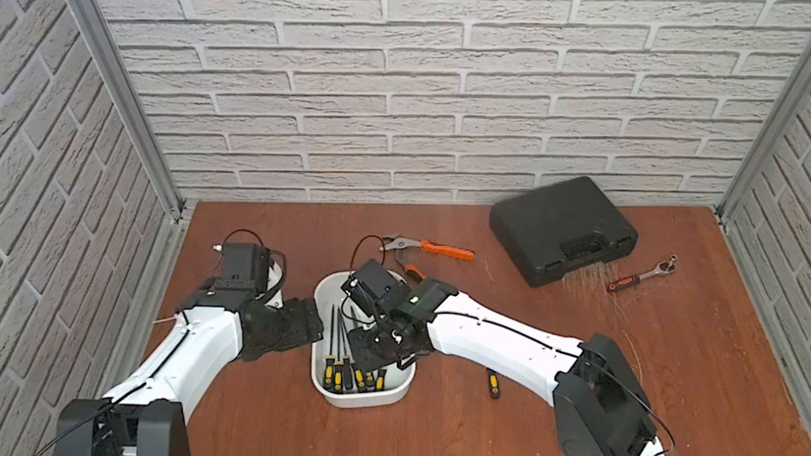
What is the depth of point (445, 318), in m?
0.684
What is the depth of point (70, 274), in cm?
91.1
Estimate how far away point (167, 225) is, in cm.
125.9
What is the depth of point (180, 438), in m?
0.469
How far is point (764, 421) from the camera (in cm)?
93.8
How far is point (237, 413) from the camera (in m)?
0.936
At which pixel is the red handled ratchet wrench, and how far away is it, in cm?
(669, 264), 111.3 cm
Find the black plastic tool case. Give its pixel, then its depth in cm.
(549, 233), 113.2 cm
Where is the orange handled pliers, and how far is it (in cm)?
(399, 242), 116.1 cm
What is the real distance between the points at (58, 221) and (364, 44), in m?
0.559
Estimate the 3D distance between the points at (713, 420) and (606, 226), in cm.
39.4
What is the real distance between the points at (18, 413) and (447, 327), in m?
0.608
